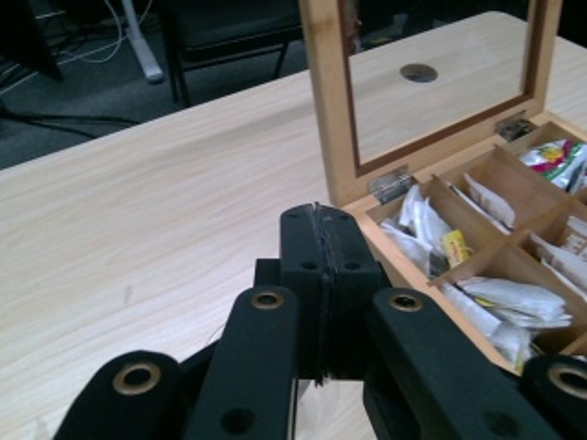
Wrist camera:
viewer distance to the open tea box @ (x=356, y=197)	0.296 meters
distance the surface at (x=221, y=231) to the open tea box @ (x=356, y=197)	0.139 meters
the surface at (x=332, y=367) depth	0.087 meters
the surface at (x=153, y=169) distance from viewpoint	0.424 meters
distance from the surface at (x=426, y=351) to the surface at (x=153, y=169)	0.407 meters
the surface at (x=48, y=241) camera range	0.363 meters
